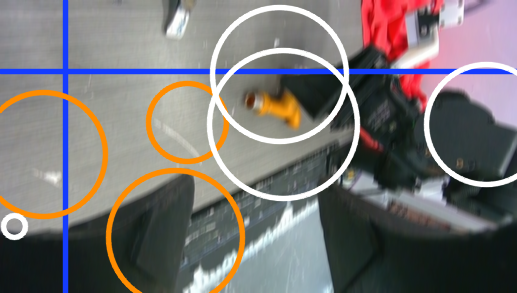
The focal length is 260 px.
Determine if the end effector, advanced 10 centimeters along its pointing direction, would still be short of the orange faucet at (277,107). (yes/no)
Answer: Yes.
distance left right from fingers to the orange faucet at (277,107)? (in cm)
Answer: Best guess: 2.8 centimeters to the right.
